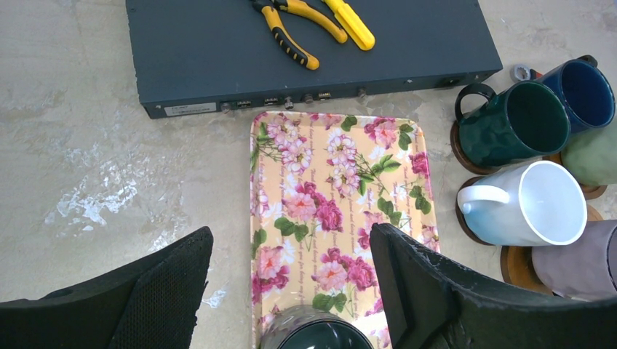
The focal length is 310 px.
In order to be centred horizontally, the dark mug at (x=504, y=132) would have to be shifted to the left.
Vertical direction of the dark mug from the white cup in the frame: up
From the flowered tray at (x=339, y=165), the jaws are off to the left as seen in the photo.
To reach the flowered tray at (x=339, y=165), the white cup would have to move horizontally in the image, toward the left.
